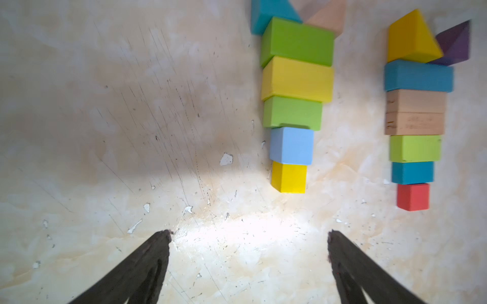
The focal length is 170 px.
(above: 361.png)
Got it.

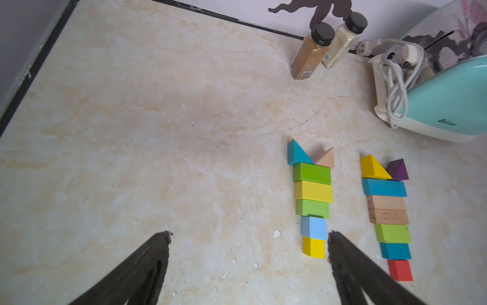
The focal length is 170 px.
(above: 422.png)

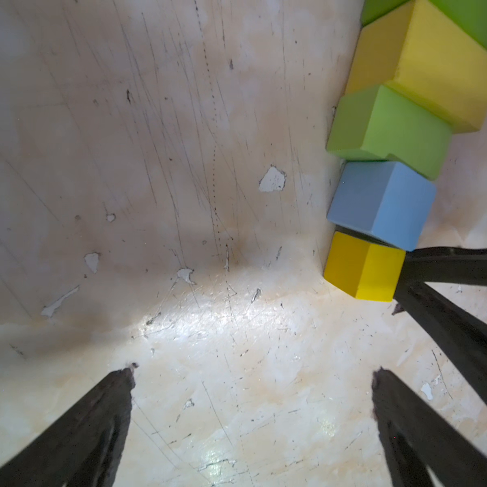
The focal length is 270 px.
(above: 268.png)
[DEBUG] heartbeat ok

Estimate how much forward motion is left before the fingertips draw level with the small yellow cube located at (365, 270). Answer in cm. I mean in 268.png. Approximately 4.2 cm.
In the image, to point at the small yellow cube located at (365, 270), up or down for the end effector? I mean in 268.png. Go up to aim at the small yellow cube located at (365, 270).
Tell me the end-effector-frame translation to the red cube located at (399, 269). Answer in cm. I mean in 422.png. Roughly 27.1 cm to the right, 22.6 cm down and 11.1 cm forward.
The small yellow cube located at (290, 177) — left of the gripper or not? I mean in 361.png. Nope.
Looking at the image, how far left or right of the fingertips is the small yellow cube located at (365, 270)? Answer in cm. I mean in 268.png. 5.4 cm to the right or so.
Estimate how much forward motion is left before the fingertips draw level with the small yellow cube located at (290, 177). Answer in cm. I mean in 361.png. About 6.2 cm along the axis.
